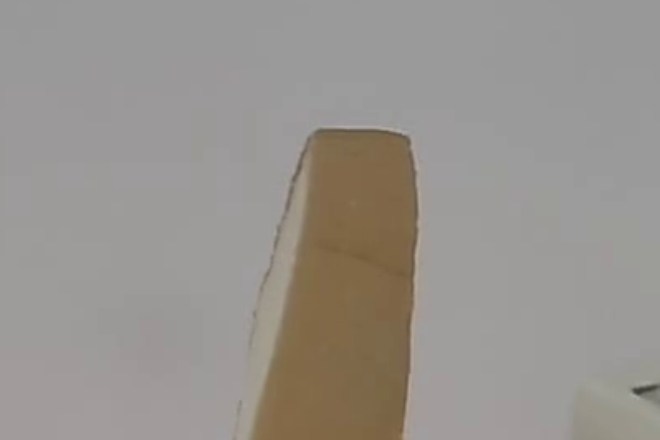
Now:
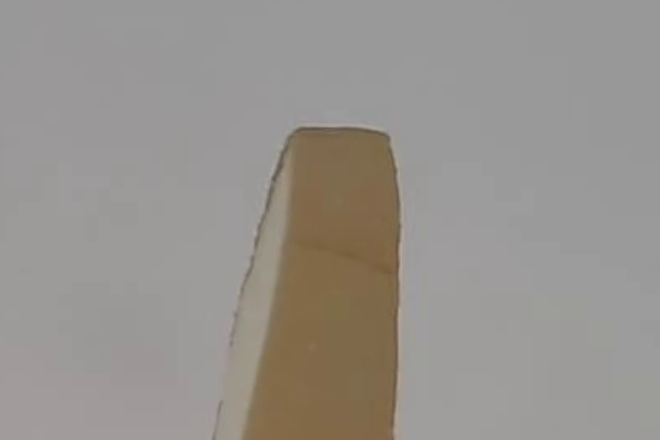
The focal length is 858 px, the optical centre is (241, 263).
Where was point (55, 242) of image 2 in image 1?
[110, 251]
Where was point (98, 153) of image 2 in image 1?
[139, 157]
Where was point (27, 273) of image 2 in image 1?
[86, 287]
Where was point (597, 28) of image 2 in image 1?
out of view
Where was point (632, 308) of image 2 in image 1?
out of view
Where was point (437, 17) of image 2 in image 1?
out of view
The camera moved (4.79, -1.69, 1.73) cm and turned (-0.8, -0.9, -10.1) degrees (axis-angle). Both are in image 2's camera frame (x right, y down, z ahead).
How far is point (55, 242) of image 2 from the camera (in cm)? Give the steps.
Same point in image 1: (110, 251)
Lens distortion: small
Corrected for the turn = (110, 251) rotated by (0.8, 0.9, 10.1) degrees = (129, 218)
Parallax in x = 129 - 55 = 74 px
Pixels from centre = 129 - 241 = -112 px
Depth = (focal length * move right - pixels from centre * move ahead) / parallax = (858 * 4.79 - (-112) * 1.73) / 74 = (4109.82 - (-193.76)) / 74 = 4303.58 / 74 = 58.2 cm
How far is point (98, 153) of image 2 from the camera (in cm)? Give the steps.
Same point in image 1: (139, 157)
Lens distortion: small
Corrected for the turn = (139, 157) rotated by (0.8, 0.9, 10.1) degrees = (174, 130)
Parallax in x = 174 - 98 = 76 px
Pixels from centre = 174 - 241 = -67 px
Depth = (focal length * move right - pixels from centre * move ahead) / parallax = (858 * 4.79 - (-67) * 1.73) / 76 = (4109.82 - (-115.91)) / 76 = 4225.73 / 76 = 55.6 cm
